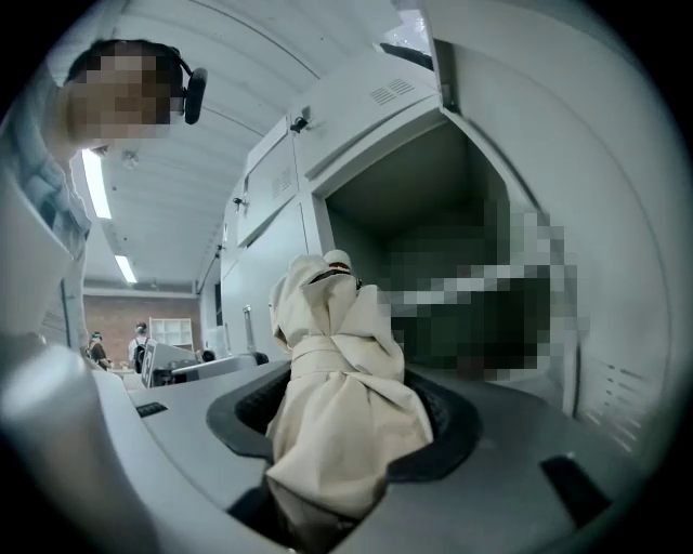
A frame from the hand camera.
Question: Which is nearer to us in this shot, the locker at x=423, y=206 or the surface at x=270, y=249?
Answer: The surface at x=270, y=249, by the look of it.

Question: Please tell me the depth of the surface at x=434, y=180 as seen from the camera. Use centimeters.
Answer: Depth: 28.9 cm.

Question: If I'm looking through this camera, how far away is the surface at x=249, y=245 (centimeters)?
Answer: About 39.7 cm from the camera.

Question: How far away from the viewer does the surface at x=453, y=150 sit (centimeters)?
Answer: Around 21.2 cm.

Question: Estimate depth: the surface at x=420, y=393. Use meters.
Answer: About 0.072 m from the camera.

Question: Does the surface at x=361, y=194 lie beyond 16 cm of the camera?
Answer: Yes

